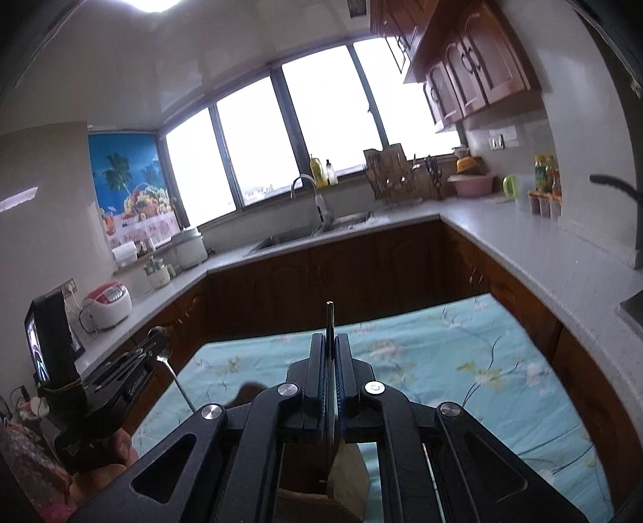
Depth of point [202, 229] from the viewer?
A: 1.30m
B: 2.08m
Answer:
B
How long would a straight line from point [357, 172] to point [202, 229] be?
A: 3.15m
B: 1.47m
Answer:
B
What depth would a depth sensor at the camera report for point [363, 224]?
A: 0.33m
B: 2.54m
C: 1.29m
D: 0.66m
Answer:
C
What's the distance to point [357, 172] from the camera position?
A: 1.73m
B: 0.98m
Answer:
A
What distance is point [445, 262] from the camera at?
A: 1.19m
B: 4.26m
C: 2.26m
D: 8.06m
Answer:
A
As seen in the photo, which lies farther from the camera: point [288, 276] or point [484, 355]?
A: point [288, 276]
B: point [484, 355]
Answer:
A
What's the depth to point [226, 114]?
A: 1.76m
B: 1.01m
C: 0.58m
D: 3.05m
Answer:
A
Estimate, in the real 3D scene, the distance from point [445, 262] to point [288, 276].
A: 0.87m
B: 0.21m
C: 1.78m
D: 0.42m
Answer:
A
